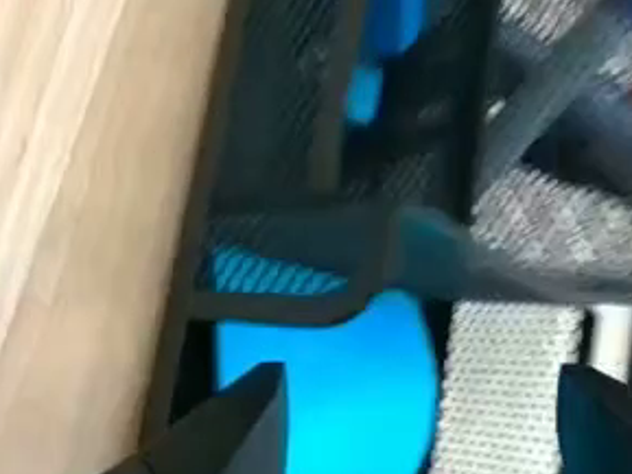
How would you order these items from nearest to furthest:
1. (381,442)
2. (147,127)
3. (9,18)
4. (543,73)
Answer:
(9,18)
(147,127)
(543,73)
(381,442)

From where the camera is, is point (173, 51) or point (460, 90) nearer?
point (173, 51)

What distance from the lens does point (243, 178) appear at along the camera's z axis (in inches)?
5.71

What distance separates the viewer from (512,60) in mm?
170

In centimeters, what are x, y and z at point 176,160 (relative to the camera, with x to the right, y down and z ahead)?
(-2.9, -1.6, 14.8)

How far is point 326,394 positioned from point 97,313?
59mm

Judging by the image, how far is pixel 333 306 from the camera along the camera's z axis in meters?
0.13

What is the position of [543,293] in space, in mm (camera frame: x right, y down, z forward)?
(58, 14, 176)

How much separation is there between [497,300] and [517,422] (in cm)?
3.5

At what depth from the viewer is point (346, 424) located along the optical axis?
17.4 cm

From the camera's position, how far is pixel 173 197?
14.8cm

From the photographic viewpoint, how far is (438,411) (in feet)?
0.68

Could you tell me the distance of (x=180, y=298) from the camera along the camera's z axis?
0.15 m

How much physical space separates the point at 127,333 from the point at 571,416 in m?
0.09

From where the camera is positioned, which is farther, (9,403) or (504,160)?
(504,160)

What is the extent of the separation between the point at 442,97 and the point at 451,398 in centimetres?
8.9

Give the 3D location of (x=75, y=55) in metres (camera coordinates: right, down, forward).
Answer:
(-0.043, -0.032, 0.131)

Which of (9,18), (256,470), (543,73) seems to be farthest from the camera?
(543,73)

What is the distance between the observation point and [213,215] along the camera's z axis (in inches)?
5.81

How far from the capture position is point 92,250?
13.4 cm

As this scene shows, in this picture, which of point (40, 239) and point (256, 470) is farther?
point (40, 239)

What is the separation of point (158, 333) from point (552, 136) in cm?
9.8

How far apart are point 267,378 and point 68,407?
0.05 meters
